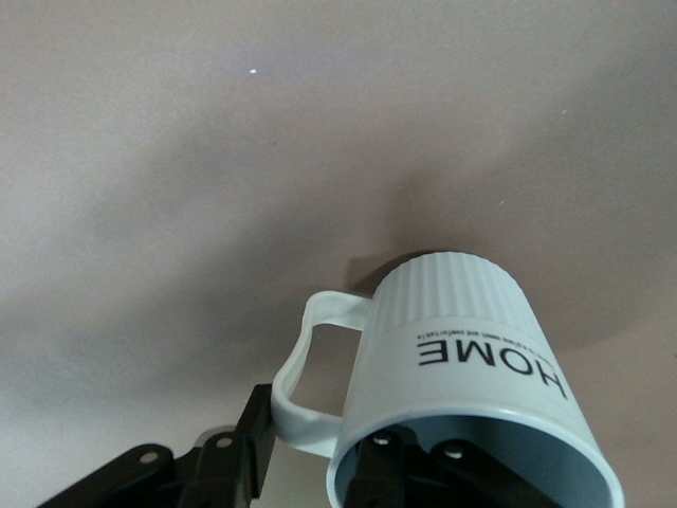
Between the spot at column 211, row 89 and the cup at column 467, row 393, the greater distance from the camera belongs to the spot at column 211, row 89.
In the real scene, the cup at column 467, row 393 and the spot at column 68, row 220 are separated by nine inches, point to point.
Between the spot at column 383, row 93 and the spot at column 199, row 380, the nearer to the camera turns out to be the spot at column 383, row 93.
The spot at column 383, row 93 lies at a distance from the spot at column 211, row 89 of about three inches.
The difference in camera distance, the spot at column 68, row 220 minus the spot at column 405, row 454, is four inches.
From the viewpoint of this photo, the spot at column 292, row 413 is five inches away.
